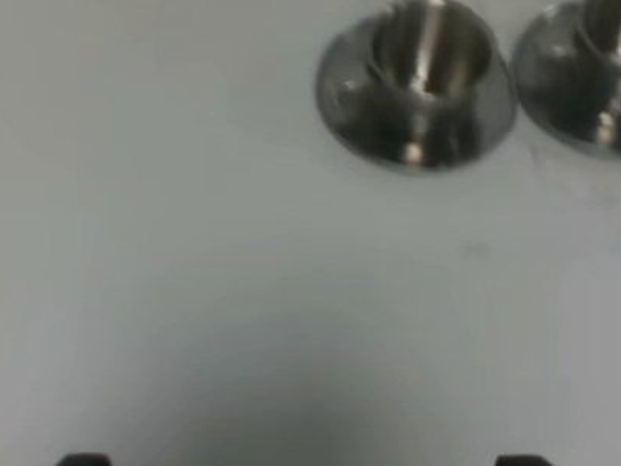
| depth reading for the point at column 274, row 82 | 453 millimeters. |
| depth at the point at column 449, row 45 | 435 millimeters. |
| the point at column 538, row 76 depth (from camera) | 453 millimeters. |
| the point at column 607, row 34 camera distance | 448 millimeters. |
